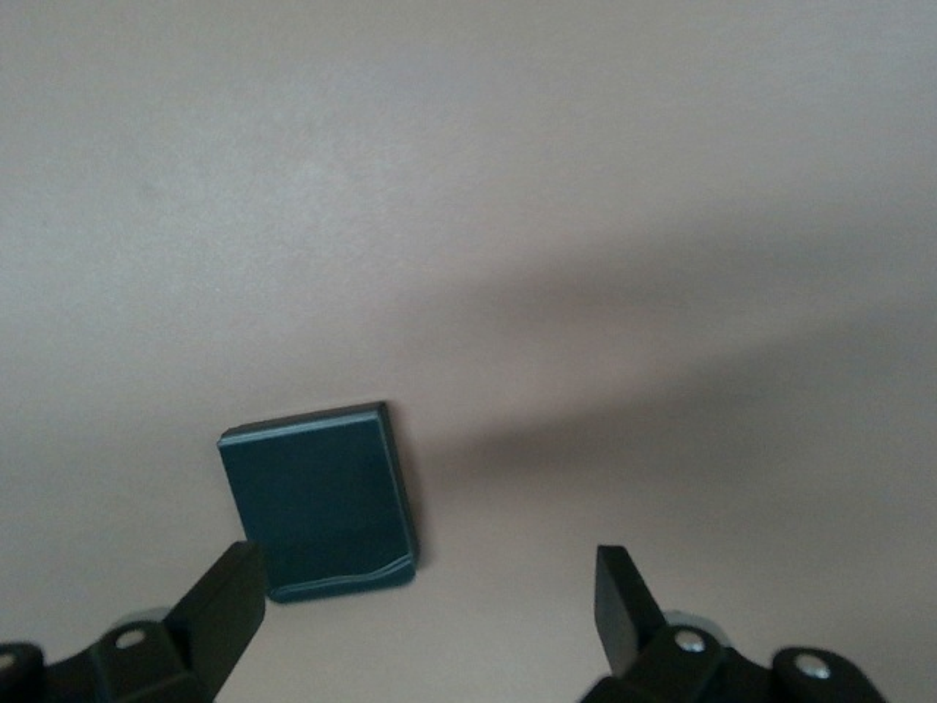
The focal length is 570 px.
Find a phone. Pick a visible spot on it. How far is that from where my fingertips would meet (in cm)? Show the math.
Where the fingertips would meet: pixel (434, 560), depth ≈ 16.4 cm
Phone: pixel (319, 501), depth ≈ 24.4 cm
Ahead = object depth - fingertip depth = 24.4 - 16.4 = 8.0 cm
Right of the fingertips ≈ -5.5 cm
Down from the fingertips ≈ 0.4 cm
Straight-line distance = √(ahead² + right² + down²) = √(8.0² + (-5.5)² + 0.4²) = 9.7 cm
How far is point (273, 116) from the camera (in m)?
0.228
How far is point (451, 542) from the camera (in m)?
0.264
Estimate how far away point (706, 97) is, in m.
0.221
